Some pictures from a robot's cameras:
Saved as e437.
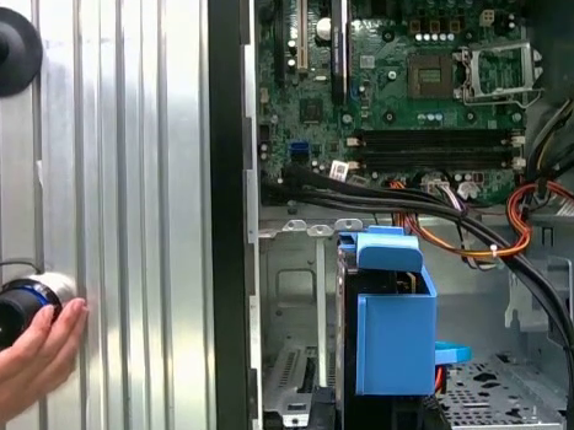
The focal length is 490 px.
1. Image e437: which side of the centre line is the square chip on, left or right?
right
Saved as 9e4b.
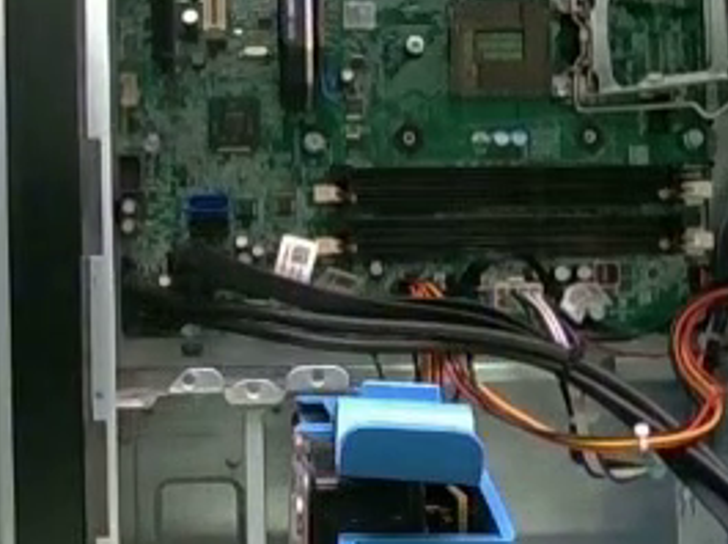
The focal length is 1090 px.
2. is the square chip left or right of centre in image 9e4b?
right
